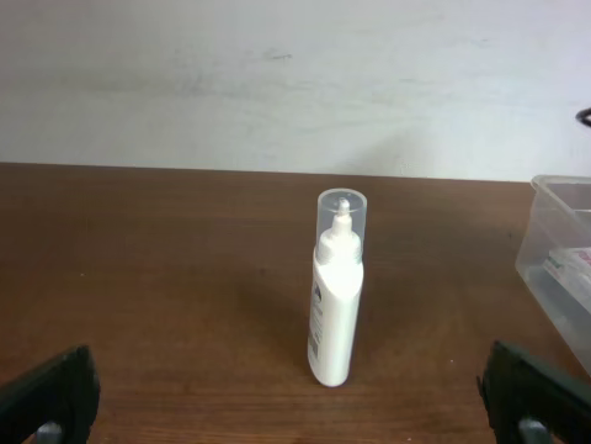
Pixel [262, 169] and pixel [240, 400]: which is further from the camera? Reply in plain English. Answer: Looks like pixel [262, 169].
Tell me whether pixel [124, 344] is closer to the camera than pixel [366, 59]. Answer: yes
How much farther than pixel [217, 297] is pixel [42, 43] from the camera? Reply in plain English. Answer: 171 mm farther.
460 mm: is pixel [312, 373] farther than that from the camera? Answer: no
Determine the distance from pixel [312, 373] to pixel [42, 43]. Reply in plain English. Answer: Looks like 558 mm.
